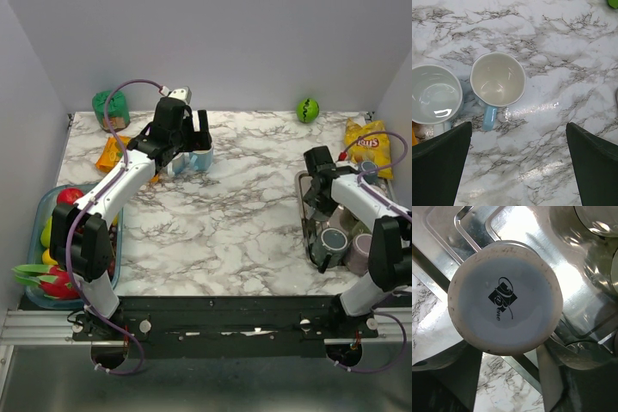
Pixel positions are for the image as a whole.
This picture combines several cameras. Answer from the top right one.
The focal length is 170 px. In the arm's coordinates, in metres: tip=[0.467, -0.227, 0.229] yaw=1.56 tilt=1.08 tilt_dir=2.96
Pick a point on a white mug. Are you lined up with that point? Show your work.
White mug: pixel (427, 94)
Going straight down, the gripper lands at: (491, 131)
Error right in the image ≈ -0.123 m
Error up in the image ≈ 0.067 m
Image right, in the arm's axes = (cos(yaw), sin(yaw)) = (cos(1.56), sin(1.56)) = (0.011, 1.000)
Image up, in the arm's axes = (-sin(yaw), cos(yaw)) = (-1.000, 0.011)
Move = error right · image right + error up · image up = -0.123 · (0.011, 1.000) + 0.067 · (-1.000, 0.011) = (-0.068, -0.122) m
New position = tip + move = (0.467, -0.227) + (-0.068, -0.122) = (0.399, -0.349) m
Distance to move = √((-0.068)² + (-0.122)²) = 0.140 m
Lined up (within 0.02 m)? 0.140 ≥ 0.02, so no
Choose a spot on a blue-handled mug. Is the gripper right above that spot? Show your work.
Blue-handled mug: pixel (498, 79)
Going straight down, the gripper lands at: (491, 131)
Error right in the image ≈ 0.003 m
Error up in the image ≈ 0.093 m
Image right, in the arm's axes = (cos(yaw), sin(yaw)) = (cos(1.56), sin(1.56)) = (0.011, 1.000)
Image up, in the arm's axes = (-sin(yaw), cos(yaw)) = (-1.000, 0.011)
Move = error right · image right + error up · image up = 0.003 · (0.011, 1.000) + 0.093 · (-1.000, 0.011) = (-0.093, 0.004) m
New position = tip + move = (0.467, -0.227) + (-0.093, 0.004) = (0.374, -0.223) m
Distance to move = √((-0.093)² + 0.004²) = 0.093 m
Lined up (within 0.02 m)? 0.093 ≥ 0.02, so no
